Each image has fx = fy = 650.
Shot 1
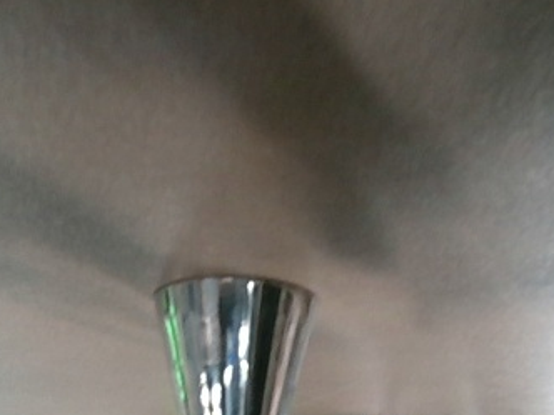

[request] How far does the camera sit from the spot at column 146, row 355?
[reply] Roughly 23.3 cm
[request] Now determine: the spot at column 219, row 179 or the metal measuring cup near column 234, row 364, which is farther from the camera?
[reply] The metal measuring cup near column 234, row 364
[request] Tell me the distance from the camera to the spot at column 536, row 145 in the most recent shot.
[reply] Roughly 8.7 cm
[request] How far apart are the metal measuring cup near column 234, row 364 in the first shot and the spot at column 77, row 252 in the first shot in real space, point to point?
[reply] Roughly 4.1 cm
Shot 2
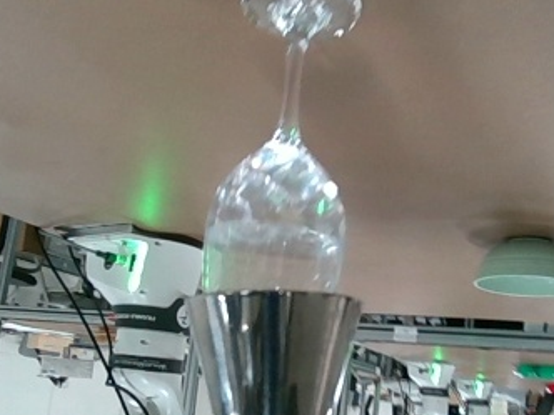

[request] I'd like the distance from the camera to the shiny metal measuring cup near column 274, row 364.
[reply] Roughly 13.2 cm
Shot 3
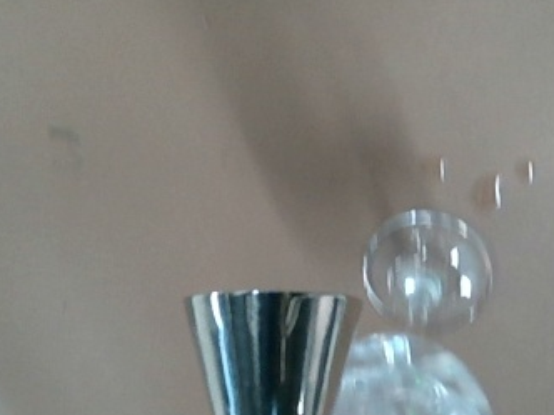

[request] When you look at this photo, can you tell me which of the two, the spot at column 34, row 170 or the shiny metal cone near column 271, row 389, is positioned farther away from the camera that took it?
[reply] The spot at column 34, row 170
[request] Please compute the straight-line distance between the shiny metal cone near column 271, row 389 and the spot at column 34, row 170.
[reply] Roughly 31.3 cm
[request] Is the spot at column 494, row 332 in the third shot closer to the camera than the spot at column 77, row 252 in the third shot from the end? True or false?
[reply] False
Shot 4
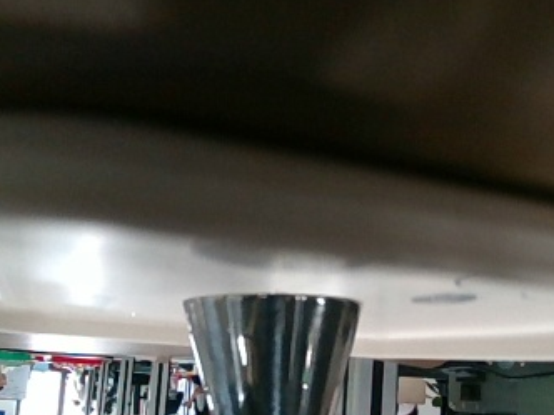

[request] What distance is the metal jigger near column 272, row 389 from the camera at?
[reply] Roughly 12.3 cm
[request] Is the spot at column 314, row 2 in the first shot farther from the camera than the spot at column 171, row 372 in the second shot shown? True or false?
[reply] False
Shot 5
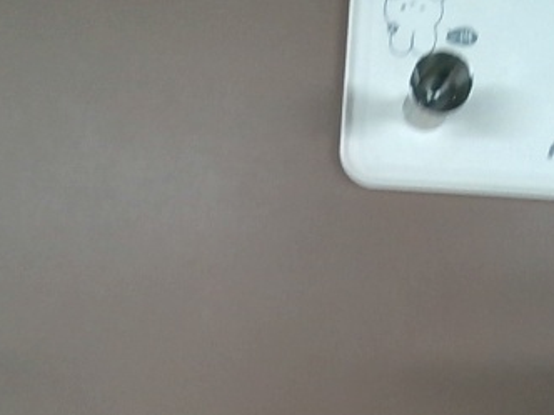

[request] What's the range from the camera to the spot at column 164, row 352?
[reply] Roughly 62.4 cm
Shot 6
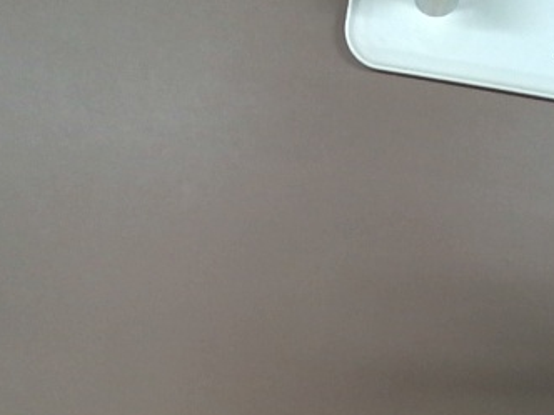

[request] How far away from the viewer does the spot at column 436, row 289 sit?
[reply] Roughly 59.7 cm
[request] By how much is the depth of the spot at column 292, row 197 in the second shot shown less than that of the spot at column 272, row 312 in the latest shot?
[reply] 26.6 cm
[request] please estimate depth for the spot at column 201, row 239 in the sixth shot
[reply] Roughly 60.7 cm
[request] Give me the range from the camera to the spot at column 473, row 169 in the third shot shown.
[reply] Roughly 32.1 cm
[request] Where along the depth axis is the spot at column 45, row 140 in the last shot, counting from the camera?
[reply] Roughly 61.1 cm
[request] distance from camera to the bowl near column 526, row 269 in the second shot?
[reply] Roughly 76.8 cm
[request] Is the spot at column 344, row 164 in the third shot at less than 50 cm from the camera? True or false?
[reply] True
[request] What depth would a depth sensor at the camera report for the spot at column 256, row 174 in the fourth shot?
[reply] Roughly 6.9 cm
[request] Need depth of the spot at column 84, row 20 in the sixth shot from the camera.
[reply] Roughly 60.5 cm
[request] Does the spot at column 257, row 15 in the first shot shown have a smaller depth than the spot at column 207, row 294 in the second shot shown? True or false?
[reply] True
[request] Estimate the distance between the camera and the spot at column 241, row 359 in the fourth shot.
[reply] Roughly 12.5 cm
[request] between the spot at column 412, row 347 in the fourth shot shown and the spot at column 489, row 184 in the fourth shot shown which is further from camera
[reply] The spot at column 412, row 347 in the fourth shot shown
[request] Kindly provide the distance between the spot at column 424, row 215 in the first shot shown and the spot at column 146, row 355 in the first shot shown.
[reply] Roughly 15.2 cm
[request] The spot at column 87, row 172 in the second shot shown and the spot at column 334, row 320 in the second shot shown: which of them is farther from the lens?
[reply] The spot at column 87, row 172 in the second shot shown
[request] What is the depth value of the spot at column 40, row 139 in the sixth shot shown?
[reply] Roughly 61.1 cm
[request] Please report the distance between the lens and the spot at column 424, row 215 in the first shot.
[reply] Roughly 11.0 cm
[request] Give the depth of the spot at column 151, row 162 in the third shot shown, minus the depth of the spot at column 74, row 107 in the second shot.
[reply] -20.8 cm
